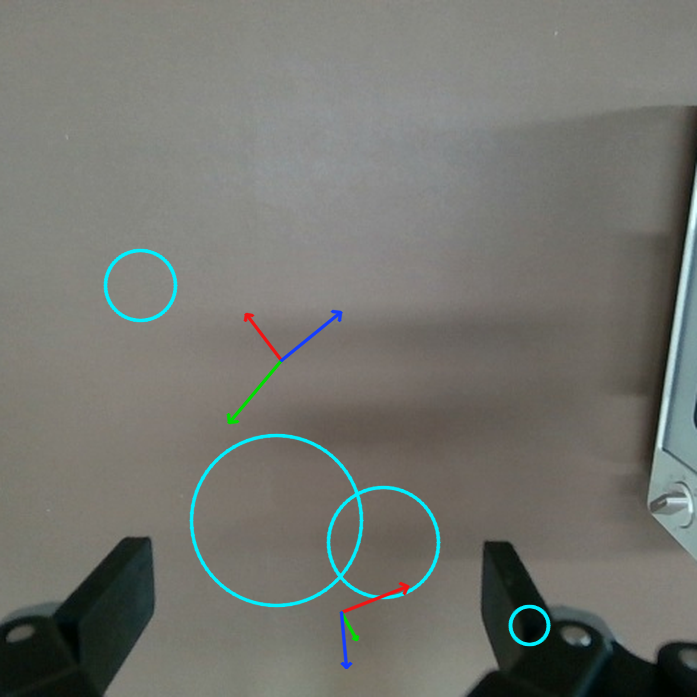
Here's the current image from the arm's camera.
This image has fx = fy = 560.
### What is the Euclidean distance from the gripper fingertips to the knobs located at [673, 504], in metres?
0.403 metres

